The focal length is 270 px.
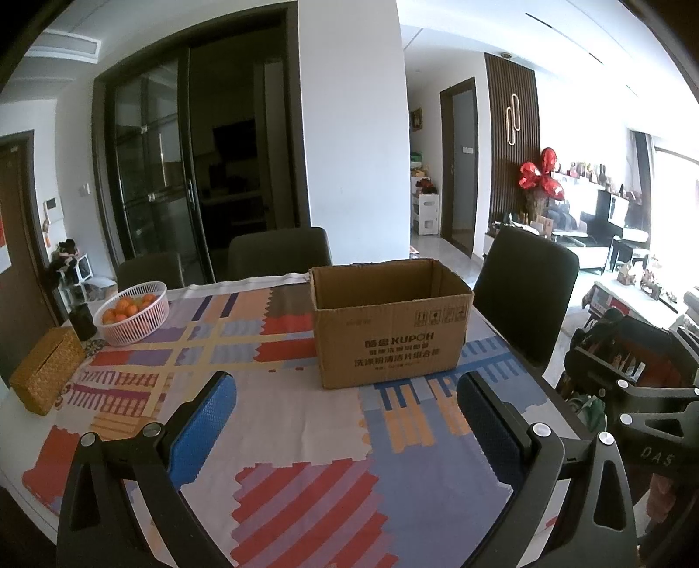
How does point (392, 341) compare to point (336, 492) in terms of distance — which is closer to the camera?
point (336, 492)

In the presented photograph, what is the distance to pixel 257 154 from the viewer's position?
1494 mm

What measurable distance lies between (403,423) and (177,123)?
1912 millimetres

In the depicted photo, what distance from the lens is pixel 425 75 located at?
8.299ft

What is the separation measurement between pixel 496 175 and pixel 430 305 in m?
2.521

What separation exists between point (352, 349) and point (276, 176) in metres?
1.488

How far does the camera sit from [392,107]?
3.989 ft

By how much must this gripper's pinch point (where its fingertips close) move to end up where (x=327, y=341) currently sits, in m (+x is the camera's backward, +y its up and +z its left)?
(-0.228, -0.025, 0.025)

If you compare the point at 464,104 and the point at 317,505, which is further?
the point at 464,104

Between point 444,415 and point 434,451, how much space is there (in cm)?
6.5

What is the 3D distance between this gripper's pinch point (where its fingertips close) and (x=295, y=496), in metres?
0.244

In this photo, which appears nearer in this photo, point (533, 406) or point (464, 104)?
point (533, 406)

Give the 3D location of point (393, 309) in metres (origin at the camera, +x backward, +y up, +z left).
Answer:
(-0.344, -0.015, -0.061)

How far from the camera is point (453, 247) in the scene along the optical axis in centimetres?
321.4

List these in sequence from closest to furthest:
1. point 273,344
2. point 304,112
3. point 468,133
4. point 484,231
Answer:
1. point 273,344
2. point 304,112
3. point 484,231
4. point 468,133

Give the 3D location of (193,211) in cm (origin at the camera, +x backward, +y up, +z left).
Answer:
(-147.1, 55.5, 98.5)

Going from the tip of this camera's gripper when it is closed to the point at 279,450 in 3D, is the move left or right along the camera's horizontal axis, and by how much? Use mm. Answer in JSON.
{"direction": "left", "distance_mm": 90}

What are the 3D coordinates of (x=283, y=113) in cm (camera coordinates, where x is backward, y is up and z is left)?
(-128.0, 108.0, 37.1)

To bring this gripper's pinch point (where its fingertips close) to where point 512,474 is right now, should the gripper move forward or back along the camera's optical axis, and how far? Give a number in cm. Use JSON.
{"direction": "back", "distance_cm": 7.3}

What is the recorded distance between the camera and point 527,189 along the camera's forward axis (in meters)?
2.110

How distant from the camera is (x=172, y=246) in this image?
158.5 cm

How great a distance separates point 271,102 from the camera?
4.181 feet

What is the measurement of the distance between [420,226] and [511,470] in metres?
3.852

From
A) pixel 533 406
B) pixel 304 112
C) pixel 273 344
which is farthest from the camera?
pixel 304 112

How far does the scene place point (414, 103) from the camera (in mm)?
3476

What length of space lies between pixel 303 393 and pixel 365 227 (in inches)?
50.44

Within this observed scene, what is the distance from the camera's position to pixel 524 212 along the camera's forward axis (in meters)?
2.270
